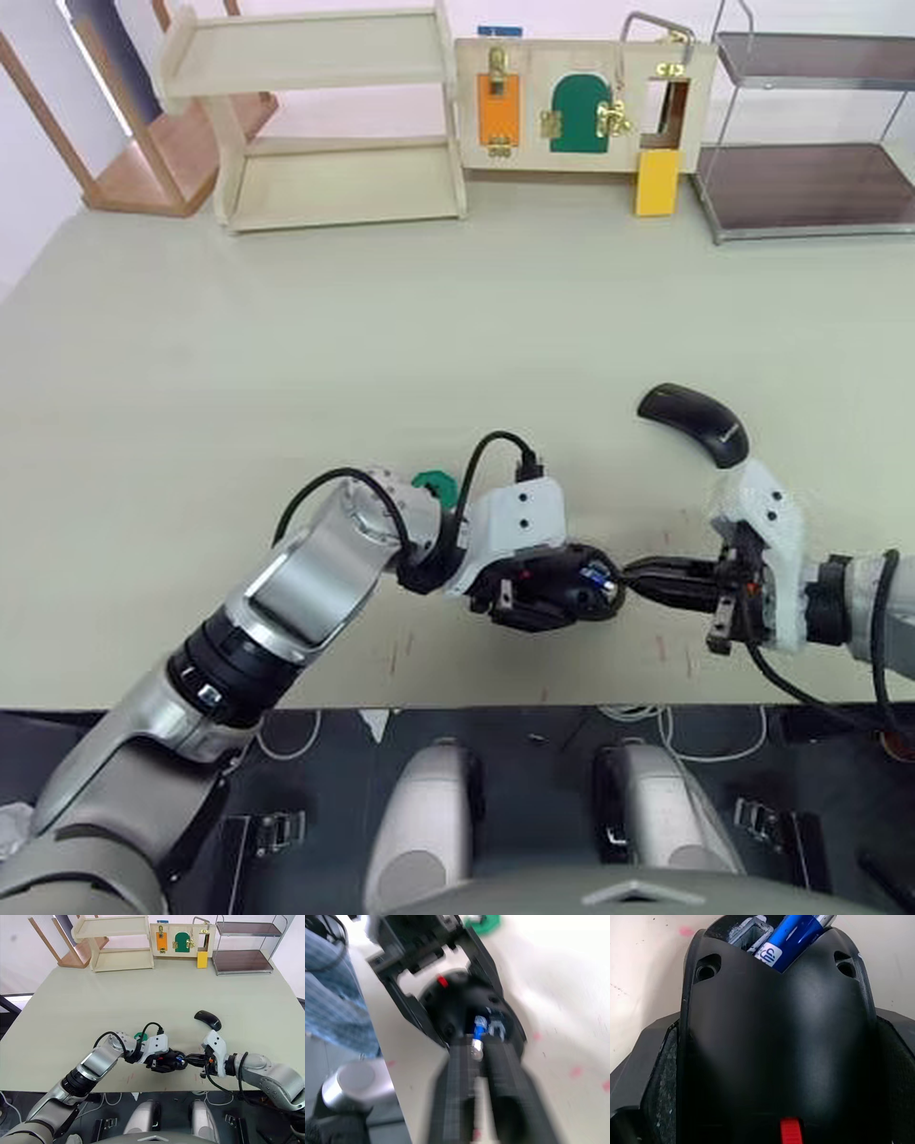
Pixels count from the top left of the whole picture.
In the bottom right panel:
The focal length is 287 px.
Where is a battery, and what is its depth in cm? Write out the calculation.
Pixel: (798, 929)
Endpoints: (782, 920), (809, 944)
Span in pixels = sqrt((809 - 782)^2 + (944 - 920)^2) = 36 px
Real span ≈ 1.2 cm
Distance = focal length * real span / span in pixels = 287 * 1.2 / 36 = 9.6 cm
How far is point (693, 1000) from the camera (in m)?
0.08
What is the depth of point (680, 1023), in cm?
8.1
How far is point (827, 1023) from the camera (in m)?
0.08
